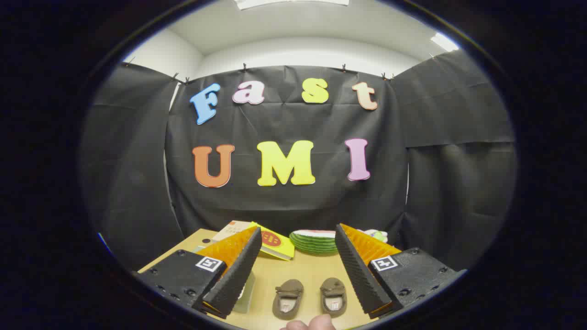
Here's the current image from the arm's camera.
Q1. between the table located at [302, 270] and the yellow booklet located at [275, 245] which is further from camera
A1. the yellow booklet

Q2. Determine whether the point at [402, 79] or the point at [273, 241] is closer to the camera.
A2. the point at [273, 241]

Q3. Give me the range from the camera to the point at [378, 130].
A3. 92.0 cm

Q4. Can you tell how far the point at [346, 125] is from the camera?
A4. 92.6 cm

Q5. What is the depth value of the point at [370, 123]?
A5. 92.3 cm

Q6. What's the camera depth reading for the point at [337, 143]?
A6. 93.2 cm

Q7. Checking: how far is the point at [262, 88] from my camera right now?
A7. 89.1 cm

